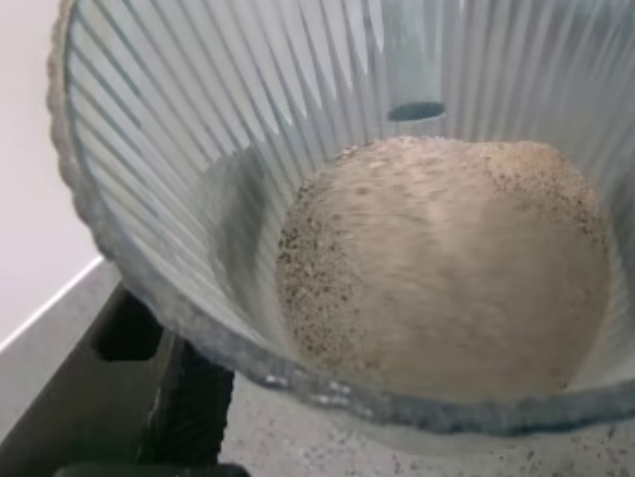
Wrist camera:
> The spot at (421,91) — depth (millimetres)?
About 150mm.
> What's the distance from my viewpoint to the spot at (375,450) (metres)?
0.304m from the camera.
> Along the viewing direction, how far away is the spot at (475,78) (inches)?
About 5.6in from the camera.
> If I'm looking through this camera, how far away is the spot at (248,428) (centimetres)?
I'd estimate 36.3cm.
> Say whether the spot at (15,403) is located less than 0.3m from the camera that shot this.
no
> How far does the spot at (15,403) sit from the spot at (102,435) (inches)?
The distance is about 21.1in.
